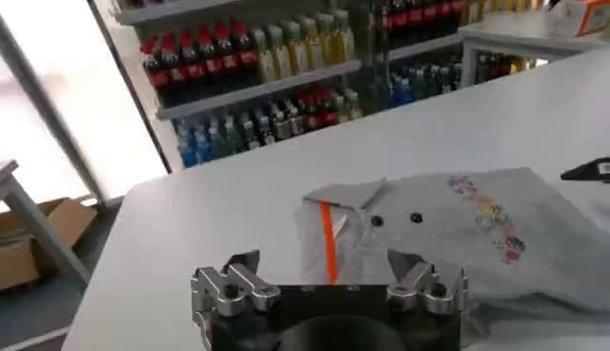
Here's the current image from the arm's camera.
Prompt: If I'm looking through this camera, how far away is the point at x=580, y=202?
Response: Approximately 1.2 ft.

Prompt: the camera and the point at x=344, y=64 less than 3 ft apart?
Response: Nope.

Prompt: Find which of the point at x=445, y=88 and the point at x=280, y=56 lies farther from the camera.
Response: The point at x=445, y=88.

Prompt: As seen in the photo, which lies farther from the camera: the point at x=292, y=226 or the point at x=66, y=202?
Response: The point at x=66, y=202.

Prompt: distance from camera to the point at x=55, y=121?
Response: Approximately 5.7 ft.

